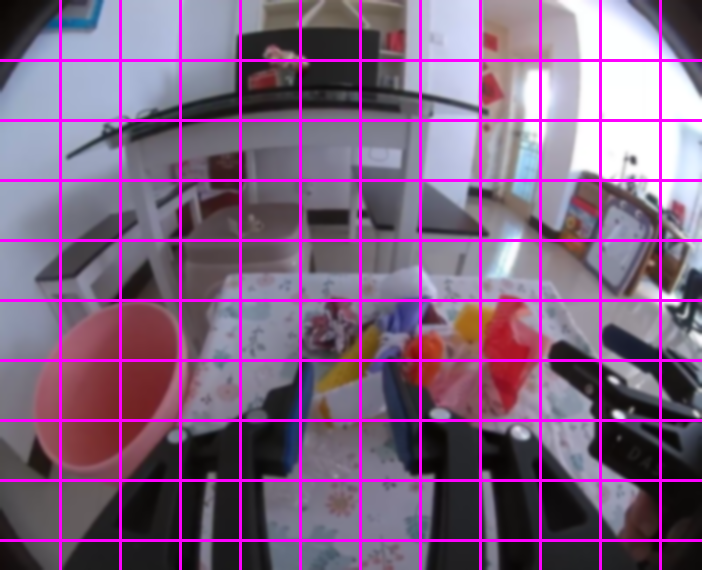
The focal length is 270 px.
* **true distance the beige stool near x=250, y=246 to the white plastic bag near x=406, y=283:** 34.0 centimeters.
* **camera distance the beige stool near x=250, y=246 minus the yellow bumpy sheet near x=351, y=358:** 26.8 centimeters.
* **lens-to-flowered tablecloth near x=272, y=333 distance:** 29.0 centimeters.
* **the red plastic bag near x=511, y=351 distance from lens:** 18.0 centimeters.
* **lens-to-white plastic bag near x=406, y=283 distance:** 29.0 centimeters.
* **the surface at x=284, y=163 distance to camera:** 151.5 centimeters.
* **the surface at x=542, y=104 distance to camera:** 173.7 centimeters.
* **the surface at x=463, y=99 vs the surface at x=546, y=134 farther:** The surface at x=546, y=134.
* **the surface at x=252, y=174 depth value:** 137.4 centimeters.
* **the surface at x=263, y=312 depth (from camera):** 31.6 centimeters.
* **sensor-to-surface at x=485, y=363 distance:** 20.2 centimeters.
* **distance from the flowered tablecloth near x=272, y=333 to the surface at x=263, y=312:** 3.9 centimeters.
